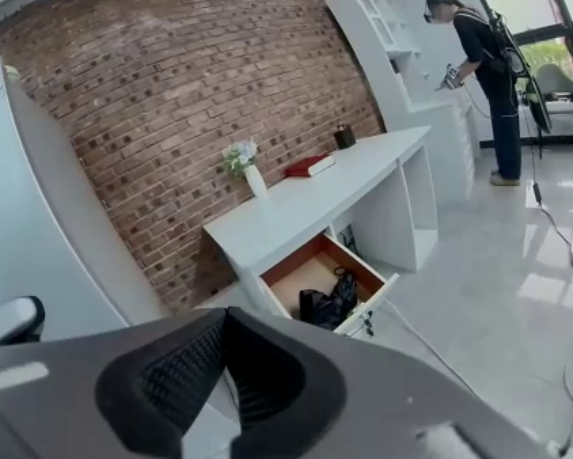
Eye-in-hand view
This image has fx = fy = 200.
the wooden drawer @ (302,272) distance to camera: 80.1 centimetres
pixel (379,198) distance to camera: 116.5 centimetres
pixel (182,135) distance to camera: 89.8 centimetres
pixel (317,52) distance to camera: 130.2 centimetres
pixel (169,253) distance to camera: 95.6 centimetres
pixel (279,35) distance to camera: 111.0 centimetres
